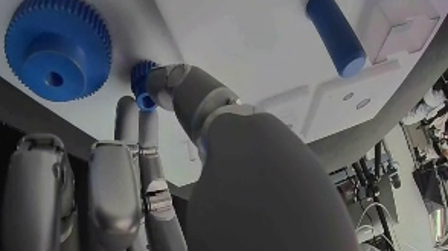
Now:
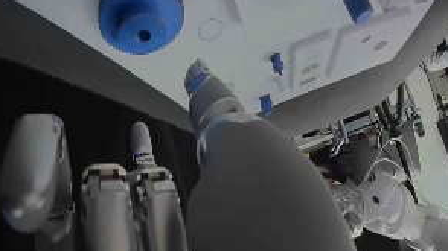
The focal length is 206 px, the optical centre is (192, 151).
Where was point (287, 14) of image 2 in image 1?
[250, 62]
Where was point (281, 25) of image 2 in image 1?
[243, 75]
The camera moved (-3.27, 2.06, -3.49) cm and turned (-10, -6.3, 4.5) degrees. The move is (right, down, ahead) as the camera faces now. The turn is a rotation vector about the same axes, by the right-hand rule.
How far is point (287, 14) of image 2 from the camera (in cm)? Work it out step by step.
In image 1: (250, 62)
Lens distortion: too large to triangulate
Depth ≈ 14.9 cm
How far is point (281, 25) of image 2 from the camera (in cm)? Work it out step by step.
In image 1: (243, 75)
Lens distortion: too large to triangulate
Depth ≈ 16.3 cm
